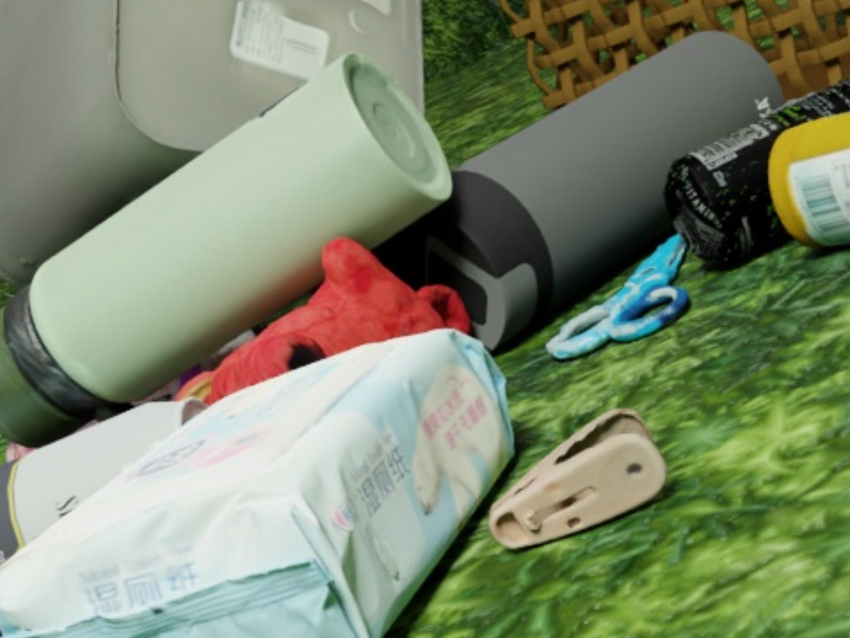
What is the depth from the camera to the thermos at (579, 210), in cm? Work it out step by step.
Opposite edges: (414, 283), (749, 45)
True span parallel to the image plane: about 20.8 cm
Span in the image = sqrt((749 - 414)^2 + (283 - 45)^2) = 411 px
Focal length: about 1630 px
Distance = focal length * true span / span in the image = 1630 * 20.8 / 411 = 82.5 cm
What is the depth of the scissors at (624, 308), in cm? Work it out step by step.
Opposite edges: (550, 355), (685, 242)
True span parallel to the image plane: about 7.9 cm
Span in the image = sqrt((685 - 550)^2 + (355 - 242)^2) = 176 px
Distance = focal length * true span / span in the image = 1630 * 7.9 / 176 = 73.2 cm
